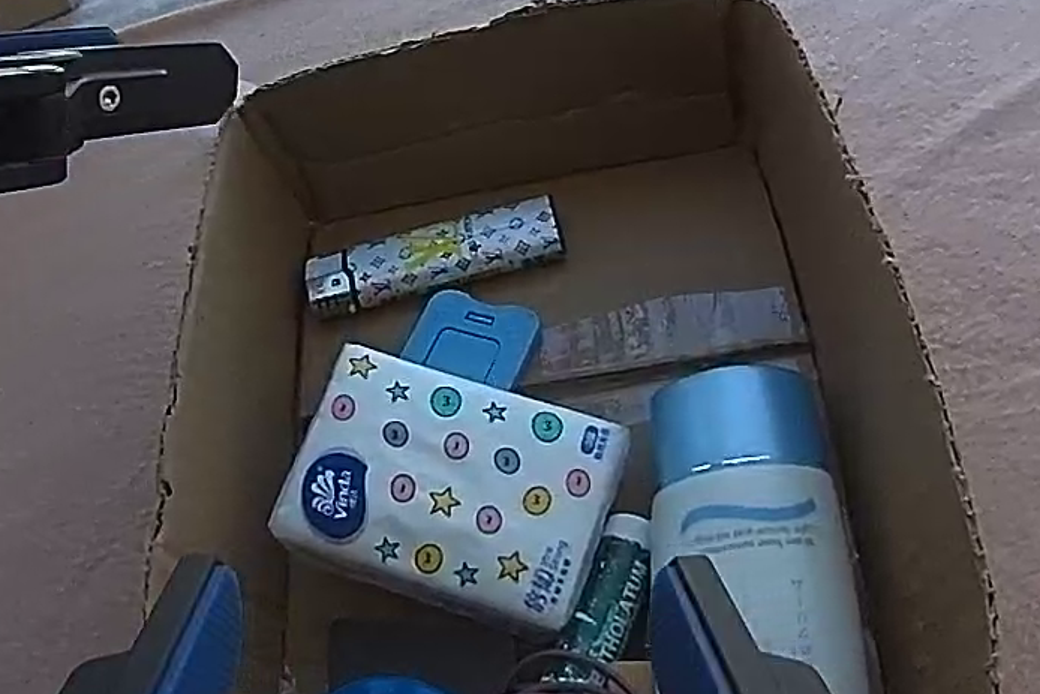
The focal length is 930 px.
1. After a vertical flip of this frame, where would the open cardboard box at [931, 435] appear: left or right? Format: JSON
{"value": "right"}
2. If a horizontal line swept up the image from its bottom edge, which would it touch first, the star-printed tissue pack or the lip balm? Format: JSON
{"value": "the lip balm"}
3. If the lip balm slid into the patterned lighter, which way would the patterned lighter get knocked from the camera's view, left or right? Format: JSON
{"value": "left"}
4. To tow the blue cap at [736, 421] farther from the patterned lighter, which way should the robot drag it, right or left? Format: JSON
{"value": "right"}
5. Would the open cardboard box at [931, 435] get closer to the centre if the camera's view shifted left? Format: JSON
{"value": "no"}
